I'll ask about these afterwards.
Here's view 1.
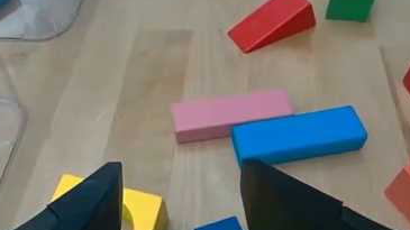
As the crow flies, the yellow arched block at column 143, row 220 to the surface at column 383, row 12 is 25.2 centimetres.
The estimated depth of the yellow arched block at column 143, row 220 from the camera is 17.8 centimetres.
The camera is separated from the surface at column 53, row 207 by 7.1 centimetres.
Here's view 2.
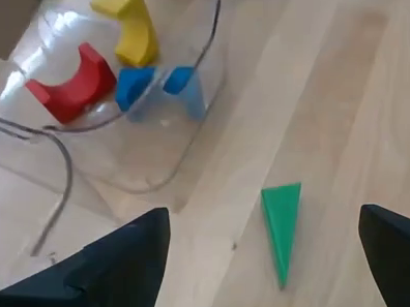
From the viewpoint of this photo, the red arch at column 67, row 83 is 29.7 centimetres away.
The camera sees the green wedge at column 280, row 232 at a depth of 20.2 centimetres.
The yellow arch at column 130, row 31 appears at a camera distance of 29.5 centimetres.
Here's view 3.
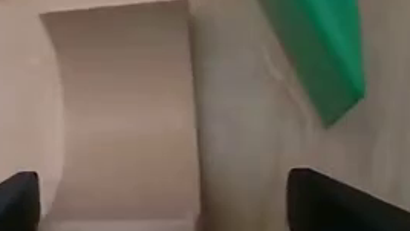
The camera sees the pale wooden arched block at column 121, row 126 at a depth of 10.9 centimetres.
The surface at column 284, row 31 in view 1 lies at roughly 29.1 centimetres from the camera.
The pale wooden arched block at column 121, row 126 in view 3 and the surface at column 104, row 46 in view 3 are 1.8 centimetres apart.
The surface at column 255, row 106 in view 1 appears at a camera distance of 24.1 centimetres.
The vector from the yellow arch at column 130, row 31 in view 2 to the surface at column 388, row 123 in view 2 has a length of 22.6 centimetres.
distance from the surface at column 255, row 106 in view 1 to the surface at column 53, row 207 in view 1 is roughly 18.3 centimetres
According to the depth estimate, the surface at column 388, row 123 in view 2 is 25.6 centimetres from the camera.
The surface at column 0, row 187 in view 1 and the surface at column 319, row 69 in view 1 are 23.5 centimetres apart.
